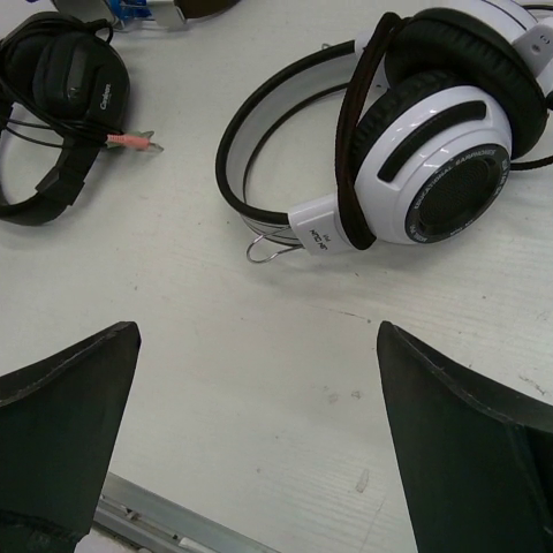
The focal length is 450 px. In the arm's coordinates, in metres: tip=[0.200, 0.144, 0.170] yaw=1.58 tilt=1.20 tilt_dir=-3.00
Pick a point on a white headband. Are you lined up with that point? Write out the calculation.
White headband: at (251, 126)
Where the gripper would land if lowered vertically: (341, 377)
Error right in the picture ≈ -0.059 m
Error up in the picture ≈ 0.188 m
Picture right, in the arm's axes = (cos(yaw), sin(yaw)) = (cos(1.58), sin(1.58)) = (-0.009, 1.000)
Picture up, in the arm's axes = (-sin(yaw), cos(yaw)) = (-1.000, -0.009)
Move = error right * picture right + error up * picture up = -0.059 * (-0.009, 1.000) + 0.188 * (-1.000, -0.009) = (-0.187, -0.061) m
Goal = tip + move = (0.200, 0.144) + (-0.187, -0.061) = (0.013, 0.083) m
Length of the move = sqrt((-0.187)^2 + (-0.061)^2) = 0.197 m
Lined up (within 0.02 m)? 0.197 >= 0.02, so no
